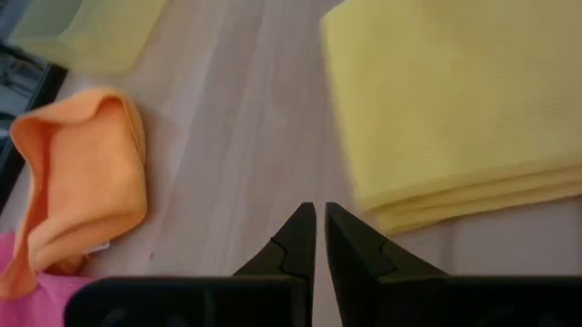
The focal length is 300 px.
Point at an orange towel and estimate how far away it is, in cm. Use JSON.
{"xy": [79, 141], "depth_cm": 25.5}
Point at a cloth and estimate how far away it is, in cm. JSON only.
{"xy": [37, 310], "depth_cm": 23.6}
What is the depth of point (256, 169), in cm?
19.4
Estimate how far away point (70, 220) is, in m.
0.219
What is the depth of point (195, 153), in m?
0.230
